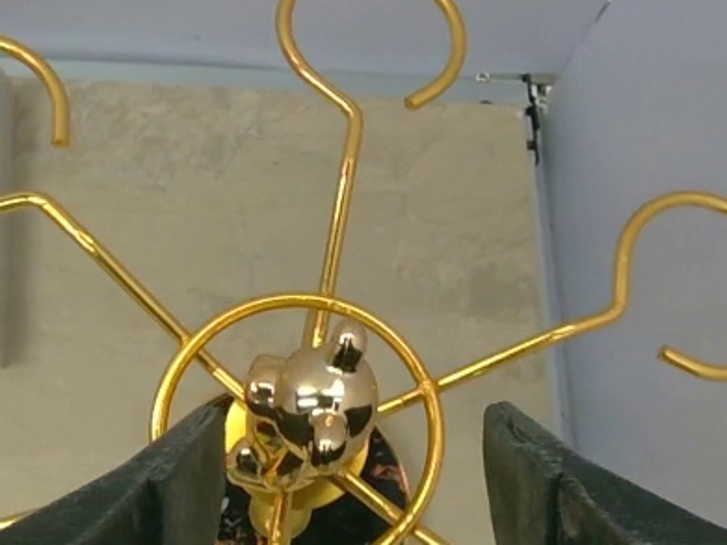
Q1. Is the spot at x=212, y=272 located more distant from the camera compared to the spot at x=675, y=183? Answer yes or no.
A1. yes

Q2. Looking at this photo, what's the depth of the spot at x=646, y=92? A rough figure will do. Spell it out.
A2. forty-six centimetres

Q3. how far is the spot at x=646, y=92 from the spot at x=212, y=272 in real life
A rough figure will do. Spell it out.
A3. twenty-nine centimetres

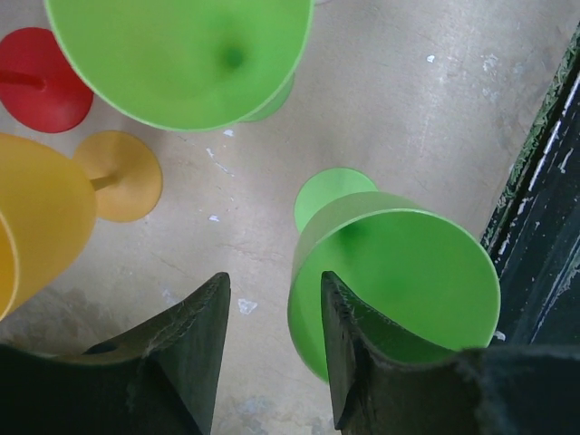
Q4. Looking at this photo, what's the depth of the spot at x=556, y=73? A rough figure will do. Spell it out.
A4. twenty-seven centimetres

Q5. how far is the spot at x=268, y=113 from the spot at x=96, y=45 in real life
A rough figure will do. Spell it out.
A5. sixteen centimetres

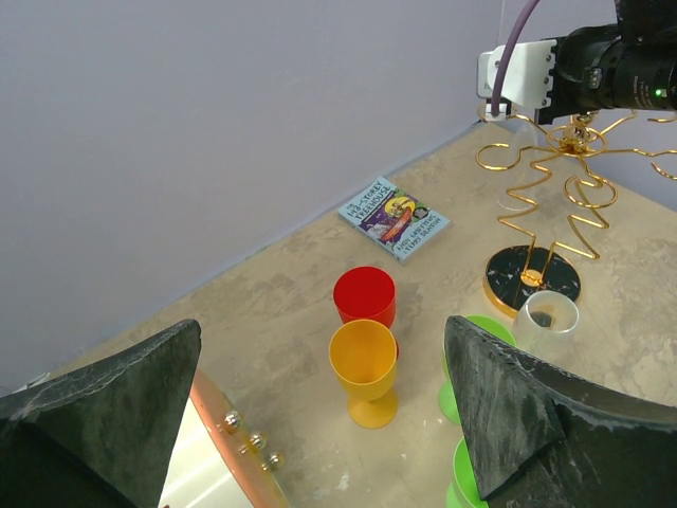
Q6. Looking at this photo, what's the depth of the spot at x=441, y=21? A rough figure will do. Spell it out.
A6. eighty-two centimetres

Q7. how far is the spot at x=636, y=135 from the spot at x=178, y=305 in real life
A rough figure will do. Spell it out.
A7. ninety-six centimetres

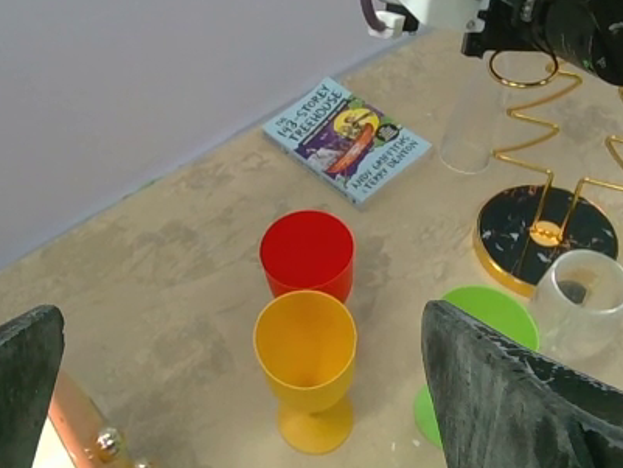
Q8. Looking at this photo, what's the depth of the spot at x=302, y=322? A rough figure will do. Spell it out.
A8. fifty-two centimetres

Q9. how far is the spot at x=243, y=76 from the spot at x=482, y=300 in real life
A rough figure will do. Spell it out.
A9. forty-nine centimetres

